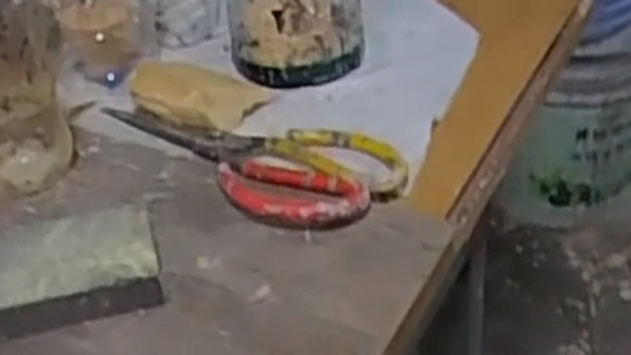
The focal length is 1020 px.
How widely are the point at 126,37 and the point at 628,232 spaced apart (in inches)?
50.91

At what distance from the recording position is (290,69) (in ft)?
2.42

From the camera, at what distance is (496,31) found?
79.4 centimetres

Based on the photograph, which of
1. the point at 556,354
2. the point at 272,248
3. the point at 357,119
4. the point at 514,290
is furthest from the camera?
the point at 514,290

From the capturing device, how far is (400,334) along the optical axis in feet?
1.78

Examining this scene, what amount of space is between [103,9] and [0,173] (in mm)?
164

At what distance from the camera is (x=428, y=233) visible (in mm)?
612

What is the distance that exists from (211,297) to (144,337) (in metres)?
0.04

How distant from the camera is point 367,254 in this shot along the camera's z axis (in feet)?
1.92

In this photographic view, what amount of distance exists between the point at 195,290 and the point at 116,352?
58 mm

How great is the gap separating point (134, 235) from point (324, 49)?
0.24 meters

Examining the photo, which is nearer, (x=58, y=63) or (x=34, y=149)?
(x=34, y=149)

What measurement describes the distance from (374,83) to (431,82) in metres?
0.05

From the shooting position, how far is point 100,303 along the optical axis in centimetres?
54.4

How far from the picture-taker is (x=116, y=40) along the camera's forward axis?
0.74 meters

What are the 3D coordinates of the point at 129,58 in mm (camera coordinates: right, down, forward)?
(-142, -91, 769)

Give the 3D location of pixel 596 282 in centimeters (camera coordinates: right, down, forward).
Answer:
(47.3, 17.7, 176.4)

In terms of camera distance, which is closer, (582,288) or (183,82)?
(183,82)

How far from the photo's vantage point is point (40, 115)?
0.62 meters

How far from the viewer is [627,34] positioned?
163.2cm

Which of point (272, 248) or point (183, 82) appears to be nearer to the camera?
point (272, 248)

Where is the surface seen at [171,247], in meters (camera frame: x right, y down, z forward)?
(-0.083, 0.040, 0.589)

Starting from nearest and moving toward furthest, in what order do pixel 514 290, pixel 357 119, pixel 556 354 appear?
pixel 357 119 → pixel 556 354 → pixel 514 290
